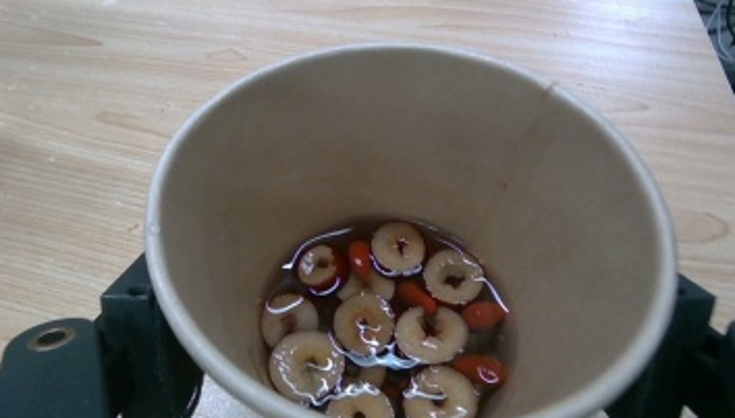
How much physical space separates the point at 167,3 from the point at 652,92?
0.27 metres

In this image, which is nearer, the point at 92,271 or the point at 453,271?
the point at 453,271

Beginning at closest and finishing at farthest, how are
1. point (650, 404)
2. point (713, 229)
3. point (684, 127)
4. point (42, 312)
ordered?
point (650, 404)
point (42, 312)
point (713, 229)
point (684, 127)

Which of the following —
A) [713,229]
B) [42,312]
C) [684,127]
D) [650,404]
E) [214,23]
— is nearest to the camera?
[650,404]

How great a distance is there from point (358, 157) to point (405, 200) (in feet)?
0.07

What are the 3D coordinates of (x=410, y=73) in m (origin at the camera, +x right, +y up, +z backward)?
(0.009, 0.029, -0.096)

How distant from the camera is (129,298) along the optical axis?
6.3 cm

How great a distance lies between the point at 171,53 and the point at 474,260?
0.20 m

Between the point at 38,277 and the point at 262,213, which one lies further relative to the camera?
the point at 38,277

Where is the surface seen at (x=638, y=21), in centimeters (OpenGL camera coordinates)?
(14.7, 10.1, -25.1)

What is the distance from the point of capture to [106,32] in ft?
0.80

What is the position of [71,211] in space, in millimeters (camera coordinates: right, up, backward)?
(-113, -1, -166)

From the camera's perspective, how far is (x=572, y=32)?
0.24 meters

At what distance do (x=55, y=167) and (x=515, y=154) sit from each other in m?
0.18

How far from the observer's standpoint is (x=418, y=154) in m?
0.11

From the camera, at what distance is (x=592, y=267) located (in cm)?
8.1

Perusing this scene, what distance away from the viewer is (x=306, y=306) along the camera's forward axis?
10.7 centimetres

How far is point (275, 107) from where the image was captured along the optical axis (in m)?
0.09

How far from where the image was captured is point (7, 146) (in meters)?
0.19

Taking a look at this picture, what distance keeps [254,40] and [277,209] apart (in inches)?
6.49

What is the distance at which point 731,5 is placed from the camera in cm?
133.0

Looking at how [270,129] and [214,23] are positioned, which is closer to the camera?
[270,129]

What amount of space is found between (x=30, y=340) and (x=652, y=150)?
213 millimetres
